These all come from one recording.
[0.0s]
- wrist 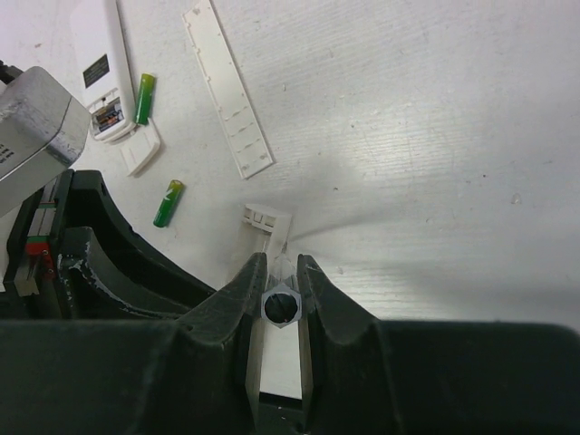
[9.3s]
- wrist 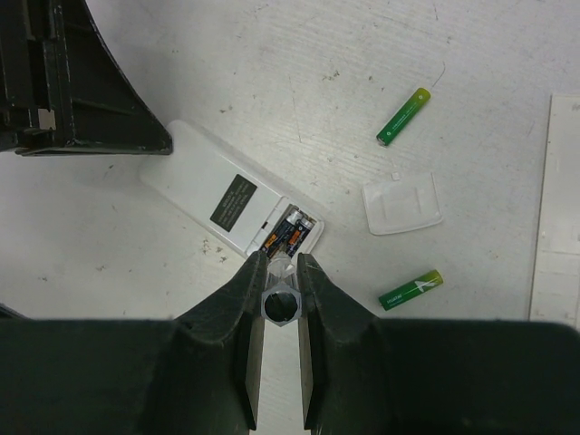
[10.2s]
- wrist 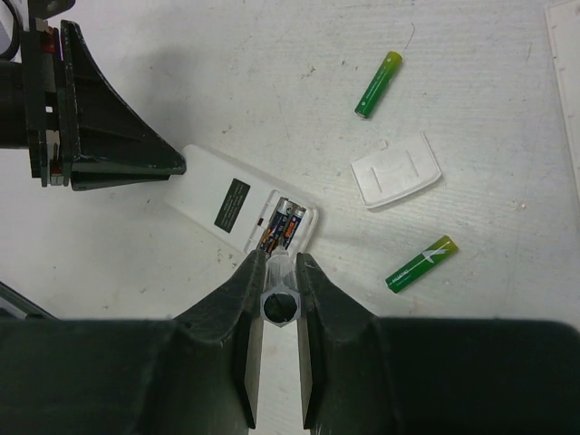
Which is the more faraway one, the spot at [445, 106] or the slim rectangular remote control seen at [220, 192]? The slim rectangular remote control seen at [220, 192]
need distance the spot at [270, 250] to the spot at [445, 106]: Around 13.9 centimetres
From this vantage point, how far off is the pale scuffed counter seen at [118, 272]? Around 32.9 centimetres
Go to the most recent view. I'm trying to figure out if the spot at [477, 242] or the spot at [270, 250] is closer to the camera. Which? The spot at [477, 242]
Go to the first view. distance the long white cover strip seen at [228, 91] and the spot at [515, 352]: Around 26.9 centimetres
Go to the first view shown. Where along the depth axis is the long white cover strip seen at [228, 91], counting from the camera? Around 27.0 centimetres
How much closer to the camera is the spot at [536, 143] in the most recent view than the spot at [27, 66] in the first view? 21.8 centimetres
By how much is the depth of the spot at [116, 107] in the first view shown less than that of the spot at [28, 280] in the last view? 8.7 centimetres
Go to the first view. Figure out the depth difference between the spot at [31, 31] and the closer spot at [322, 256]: Around 15.6 centimetres
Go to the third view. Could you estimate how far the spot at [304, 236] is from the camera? Around 23.3 centimetres
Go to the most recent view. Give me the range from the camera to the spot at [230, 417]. Around 6.6 centimetres
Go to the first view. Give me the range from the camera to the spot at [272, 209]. Around 25.2 centimetres
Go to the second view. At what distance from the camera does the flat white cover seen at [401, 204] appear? Around 24.1 centimetres
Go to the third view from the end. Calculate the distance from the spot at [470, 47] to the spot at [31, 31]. Around 45.3 centimetres
